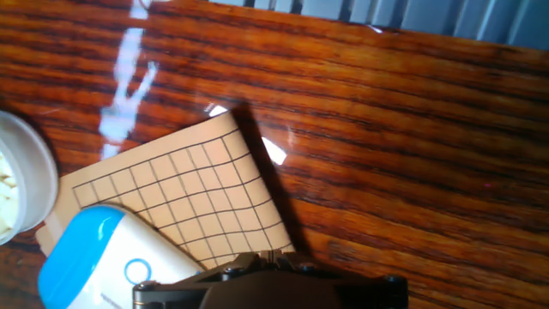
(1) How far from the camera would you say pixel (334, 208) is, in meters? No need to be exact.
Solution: 0.34 m from the camera.
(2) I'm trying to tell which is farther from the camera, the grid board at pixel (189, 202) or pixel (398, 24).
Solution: The grid board at pixel (189, 202) is the farther one.
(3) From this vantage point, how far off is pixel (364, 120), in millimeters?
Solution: Its depth is about 319 mm.
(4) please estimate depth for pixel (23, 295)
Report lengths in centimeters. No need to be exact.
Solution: Depth: 44 cm.
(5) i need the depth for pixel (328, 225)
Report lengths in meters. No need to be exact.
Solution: Maybe 0.35 m.
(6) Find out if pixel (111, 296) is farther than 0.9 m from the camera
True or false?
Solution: False.
